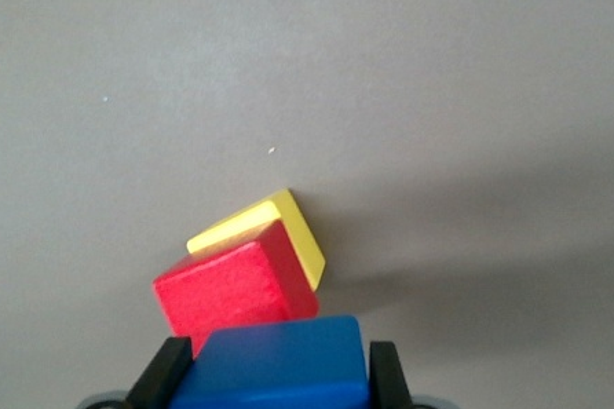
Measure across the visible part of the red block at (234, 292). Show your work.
Actual span ≈ 6.0 cm
Endpoints: (168, 319), (301, 266)
Apparent span = sqrt((301 - 168)^2 + (319 - 266)^2) = 143 px
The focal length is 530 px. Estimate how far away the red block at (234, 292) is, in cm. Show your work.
Depth = focal length * actual span / apparent span = 530 * 6.0 / 143 = 22.2 cm
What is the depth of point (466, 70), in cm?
28.6
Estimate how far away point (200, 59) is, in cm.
30.0
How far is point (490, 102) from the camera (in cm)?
28.6
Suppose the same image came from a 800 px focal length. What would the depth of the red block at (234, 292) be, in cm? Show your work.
Depth = focal length * actual span / apparent span = 800 * 6.0 / 143 = 33.6 cm
